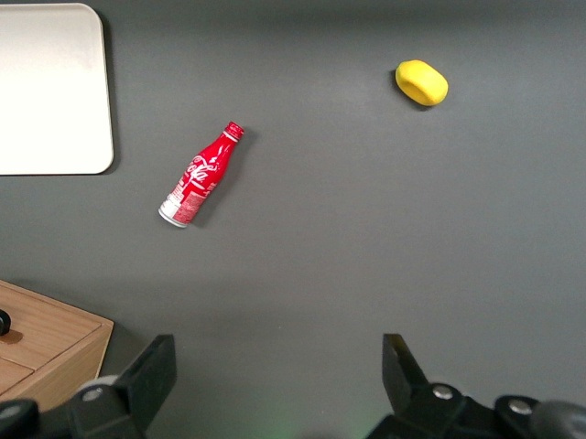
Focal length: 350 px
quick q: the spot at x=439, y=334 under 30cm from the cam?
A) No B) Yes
A)
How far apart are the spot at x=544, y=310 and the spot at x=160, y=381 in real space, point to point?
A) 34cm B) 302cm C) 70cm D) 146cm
C)
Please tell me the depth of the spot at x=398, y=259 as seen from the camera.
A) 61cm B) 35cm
A)
